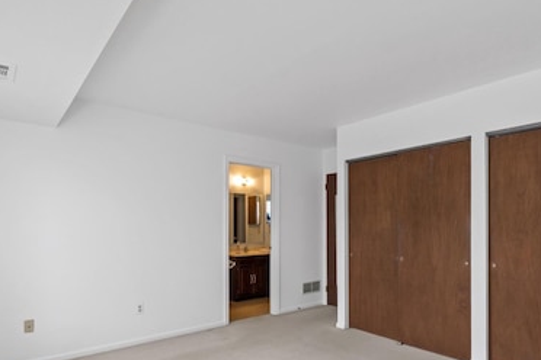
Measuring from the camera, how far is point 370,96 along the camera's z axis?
367cm

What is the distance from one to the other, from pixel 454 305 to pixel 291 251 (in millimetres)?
2559

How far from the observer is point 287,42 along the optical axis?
2.68m

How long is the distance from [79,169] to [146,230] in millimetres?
883

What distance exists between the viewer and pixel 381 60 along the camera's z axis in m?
2.88

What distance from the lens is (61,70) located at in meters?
2.64

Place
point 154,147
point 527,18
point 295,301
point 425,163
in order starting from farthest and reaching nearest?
point 295,301 → point 154,147 → point 425,163 → point 527,18

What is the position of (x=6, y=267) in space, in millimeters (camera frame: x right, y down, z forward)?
(-2310, 810, 3650)

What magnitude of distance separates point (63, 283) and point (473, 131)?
4123 mm

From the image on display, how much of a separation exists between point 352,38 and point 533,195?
76.2 inches

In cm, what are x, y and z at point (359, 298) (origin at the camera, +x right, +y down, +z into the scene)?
(109, 144, 438)

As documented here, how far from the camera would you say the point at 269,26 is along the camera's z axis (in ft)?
8.15

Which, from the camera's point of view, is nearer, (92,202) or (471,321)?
(471,321)

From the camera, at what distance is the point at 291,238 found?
549cm

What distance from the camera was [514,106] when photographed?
10.0ft

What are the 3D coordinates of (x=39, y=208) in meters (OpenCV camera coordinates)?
(-2.12, 0.30, 3.86)

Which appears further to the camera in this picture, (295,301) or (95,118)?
(295,301)

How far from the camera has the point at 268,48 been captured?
2787 millimetres

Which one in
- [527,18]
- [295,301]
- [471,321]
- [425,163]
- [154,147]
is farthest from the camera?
[295,301]

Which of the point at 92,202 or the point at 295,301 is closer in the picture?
the point at 92,202

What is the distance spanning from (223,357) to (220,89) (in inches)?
99.3

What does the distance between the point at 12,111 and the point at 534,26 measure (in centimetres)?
397

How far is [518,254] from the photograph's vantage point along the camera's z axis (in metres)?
2.93
